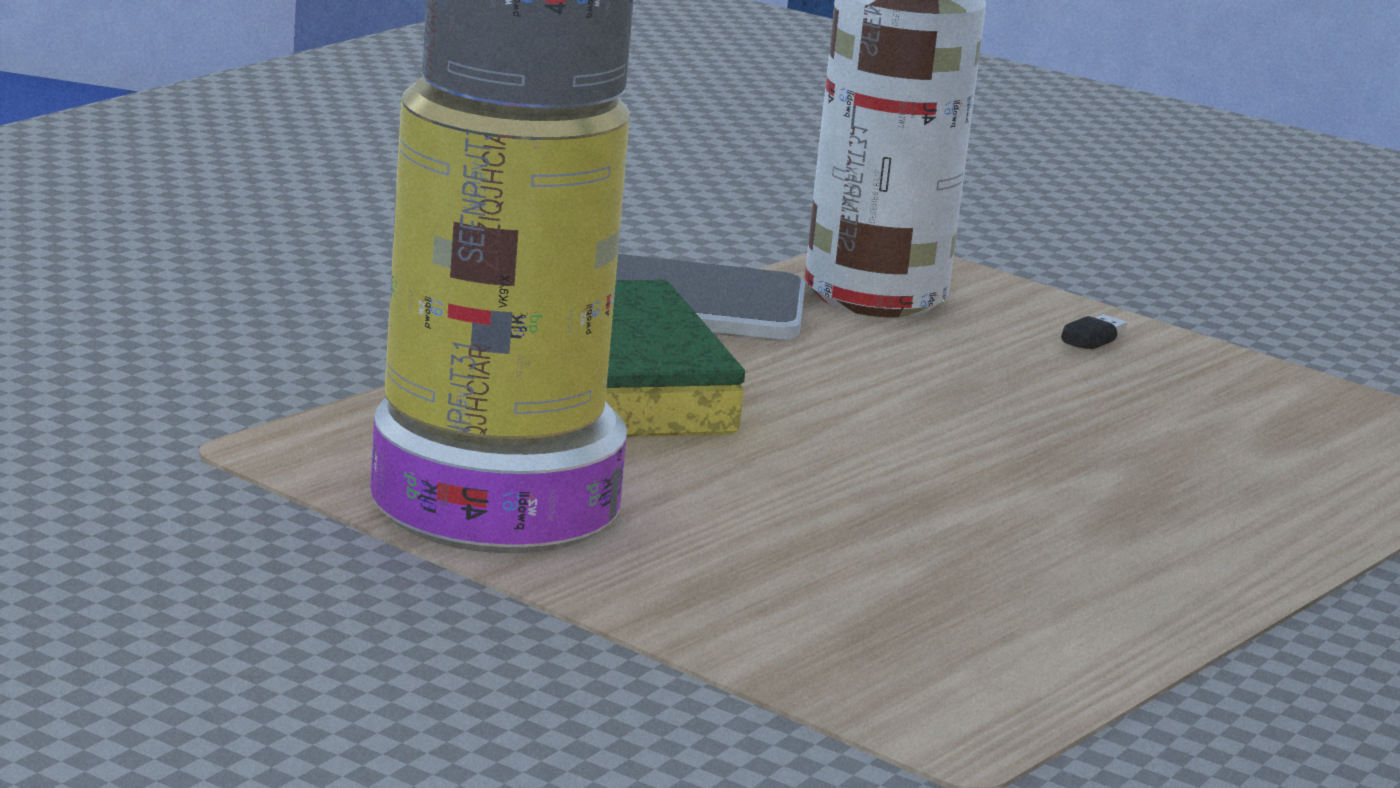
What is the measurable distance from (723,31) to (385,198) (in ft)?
1.33

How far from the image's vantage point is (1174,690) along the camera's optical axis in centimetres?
91.9

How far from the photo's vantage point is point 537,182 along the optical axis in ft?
3.04

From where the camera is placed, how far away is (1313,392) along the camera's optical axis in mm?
1188

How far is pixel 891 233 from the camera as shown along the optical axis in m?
1.21

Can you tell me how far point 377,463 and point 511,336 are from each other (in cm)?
7.2

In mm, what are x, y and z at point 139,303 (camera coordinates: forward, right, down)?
(1164, -222, -36)

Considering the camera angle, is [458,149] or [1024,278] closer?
[458,149]

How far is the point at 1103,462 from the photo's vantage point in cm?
109.3

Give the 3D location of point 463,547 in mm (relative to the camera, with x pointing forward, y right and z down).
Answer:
(965, -78, 50)

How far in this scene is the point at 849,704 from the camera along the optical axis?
34.86 inches

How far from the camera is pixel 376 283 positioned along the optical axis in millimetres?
1213

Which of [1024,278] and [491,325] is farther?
[1024,278]

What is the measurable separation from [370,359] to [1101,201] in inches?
17.47

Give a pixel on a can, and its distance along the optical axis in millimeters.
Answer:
(498,485), 953 millimeters

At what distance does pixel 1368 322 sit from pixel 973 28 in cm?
23.6

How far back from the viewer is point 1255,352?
122.8 centimetres

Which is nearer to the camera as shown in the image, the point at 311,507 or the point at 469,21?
the point at 469,21
